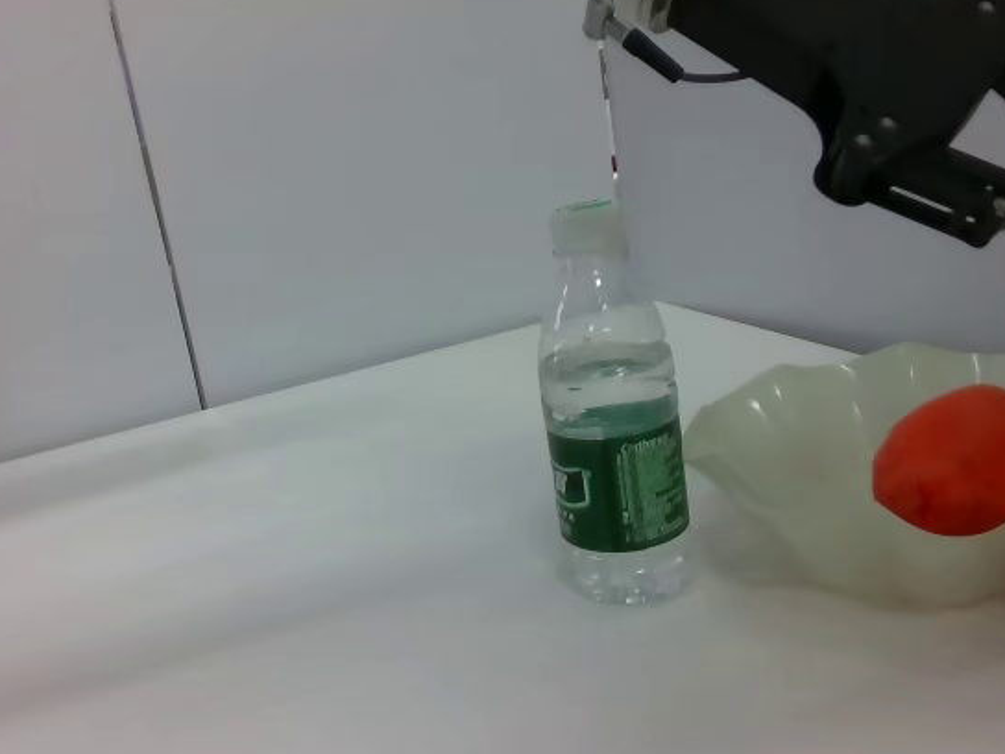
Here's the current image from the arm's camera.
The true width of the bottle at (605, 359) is 0.057 meters.
